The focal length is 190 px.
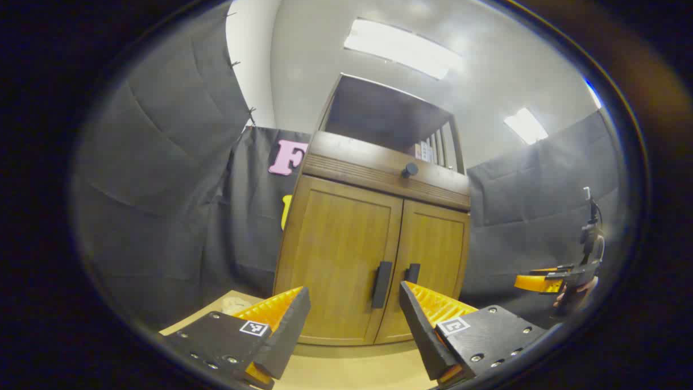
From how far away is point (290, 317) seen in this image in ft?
0.25

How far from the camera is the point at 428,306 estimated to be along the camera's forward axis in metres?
0.09

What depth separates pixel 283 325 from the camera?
6.6 centimetres

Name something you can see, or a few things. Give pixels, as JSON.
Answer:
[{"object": "shoe cabinet", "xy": [377, 236]}, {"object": "tabletop", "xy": [354, 374]}]

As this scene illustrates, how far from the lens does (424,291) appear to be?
0.11 metres
